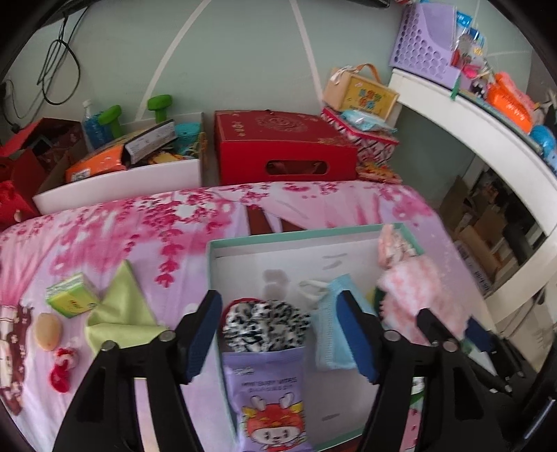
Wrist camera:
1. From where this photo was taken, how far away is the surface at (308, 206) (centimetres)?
Approx. 33.9 centimetres
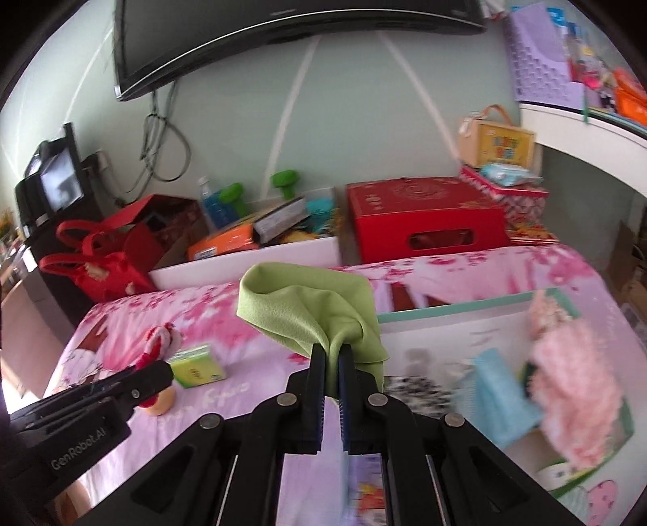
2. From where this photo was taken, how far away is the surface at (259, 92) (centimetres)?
Approx. 48.4 centimetres
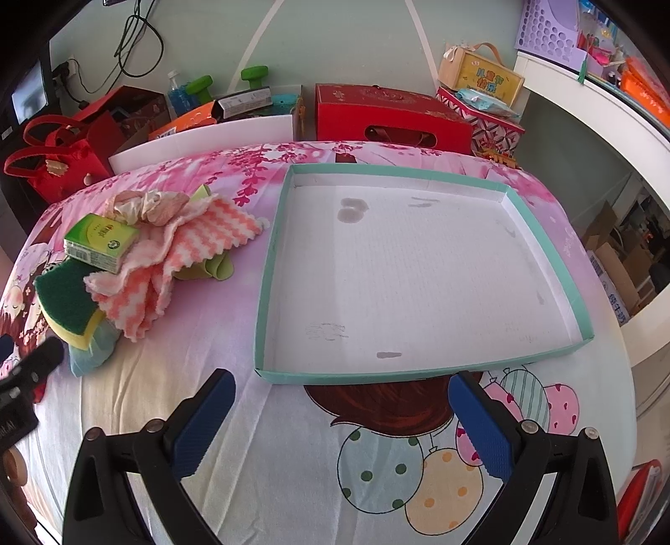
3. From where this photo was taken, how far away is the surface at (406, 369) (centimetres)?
Approx. 17.3 centimetres
